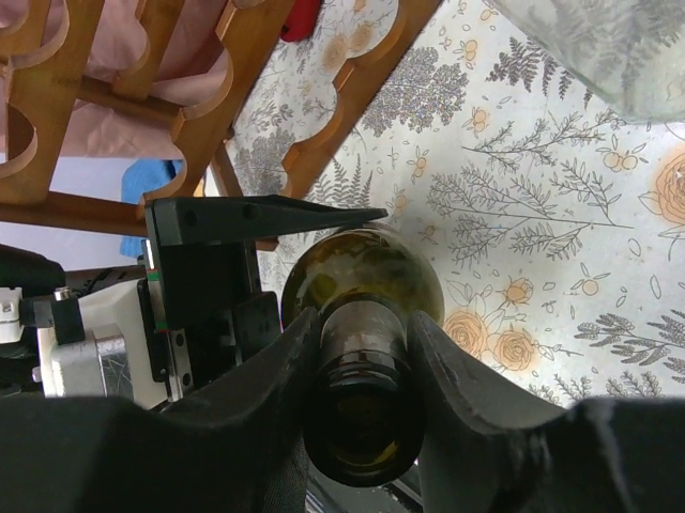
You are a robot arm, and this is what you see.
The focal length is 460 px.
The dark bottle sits forty millimetres from the gripper's fingertips.
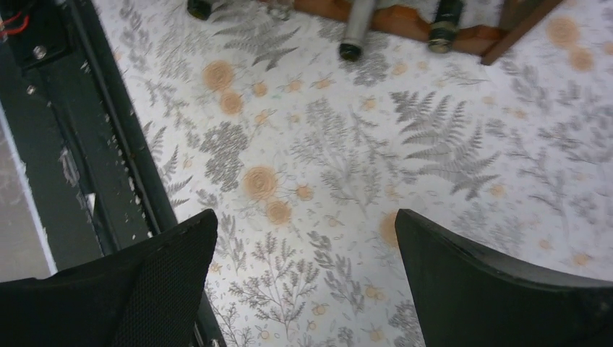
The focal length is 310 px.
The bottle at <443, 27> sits three hundred two millimetres from the gripper's fingertips.
